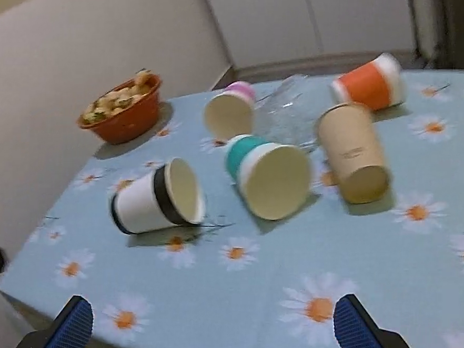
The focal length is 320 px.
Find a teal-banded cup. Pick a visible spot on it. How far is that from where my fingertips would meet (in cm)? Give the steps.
Where the fingertips would meet: pixel (213, 302), depth: about 12.9 cm
Teal-banded cup: pixel (271, 174), depth: about 29.2 cm
Forward = object depth - fingertip depth = 29.2 - 12.9 = 16.3 cm
Right of the fingertips: about 5.5 cm
Down from the fingertips: about -7.3 cm
Distance = sqrt(forward^2 + right^2 + down^2) = sqrt(16.3^2 + 5.5^2 + (-7.3)^2) = 18.7 cm
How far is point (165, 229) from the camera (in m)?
0.376
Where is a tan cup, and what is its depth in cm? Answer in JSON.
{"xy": [347, 135], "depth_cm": 28.3}
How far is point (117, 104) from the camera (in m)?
0.571
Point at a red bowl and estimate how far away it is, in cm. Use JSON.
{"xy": [134, 121], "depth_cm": 55.4}
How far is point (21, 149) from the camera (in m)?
0.722
